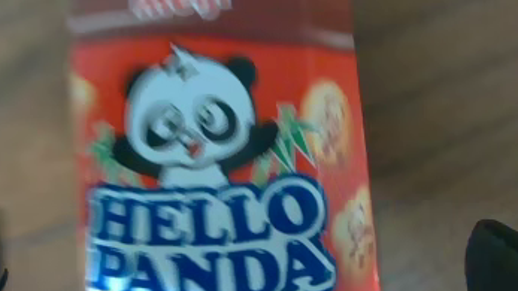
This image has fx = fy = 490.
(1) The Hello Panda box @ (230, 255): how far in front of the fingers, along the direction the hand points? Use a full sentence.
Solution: Along where the gripper points, the separation between its tips and the Hello Panda box @ (230, 255) is 1.0 cm.
